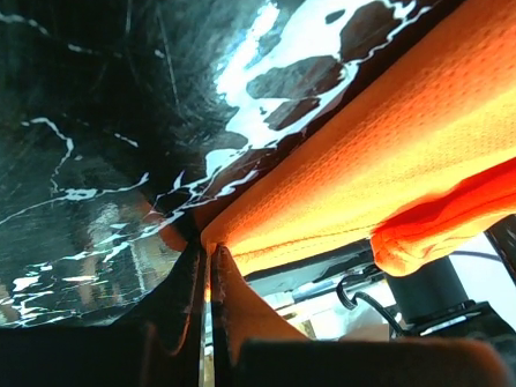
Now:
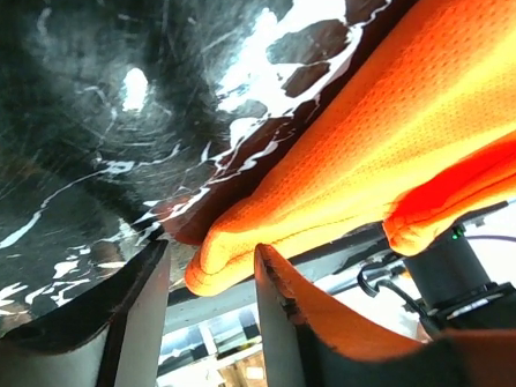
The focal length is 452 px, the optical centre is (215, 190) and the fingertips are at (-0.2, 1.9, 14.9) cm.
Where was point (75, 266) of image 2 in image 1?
[36, 280]
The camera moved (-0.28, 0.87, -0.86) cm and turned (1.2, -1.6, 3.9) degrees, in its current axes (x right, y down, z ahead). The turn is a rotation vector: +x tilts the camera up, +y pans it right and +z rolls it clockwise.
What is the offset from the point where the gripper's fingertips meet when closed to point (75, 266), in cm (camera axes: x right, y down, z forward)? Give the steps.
Match in image 1: (36, 280)
Lens distortion: small
With the camera's turn undone = (36, 280) rotated by (-1.2, 1.6, -3.9) degrees = (56, 300)
Shift in y = 300 - 266 = 34 px
Pixels from centre = 300 - 190 = 110 px
Depth = (focal length * move down - pixels from centre * move ahead) / shift = (452 * 0.87 - 110 * (-0.86)) / 34 = (393.24 - (-94.6)) / 34 = 487.84 / 34 = 14.3 cm
Right of the camera = (x - centre x) * depth / focal length = (75 - 215) * 14.3 / 452 = -4.4 cm
Down from the camera = (y - centre y) * depth / focal length = (266 - 190) * 14.3 / 452 = 2.4 cm
From the fingertips = (right, down, depth) - fingertips = (-4.4, 2.4, 14.3) - (-0.2, 1.9, 14.9) = (-4.2, 0.5, -0.6) cm
Would the fingertips close on that exact spot? maybe
